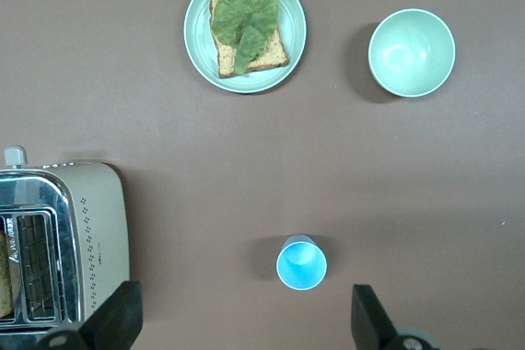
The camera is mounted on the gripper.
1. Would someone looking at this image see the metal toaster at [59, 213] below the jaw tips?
no
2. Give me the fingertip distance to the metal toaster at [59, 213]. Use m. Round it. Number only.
0.38
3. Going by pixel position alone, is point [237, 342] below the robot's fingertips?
yes
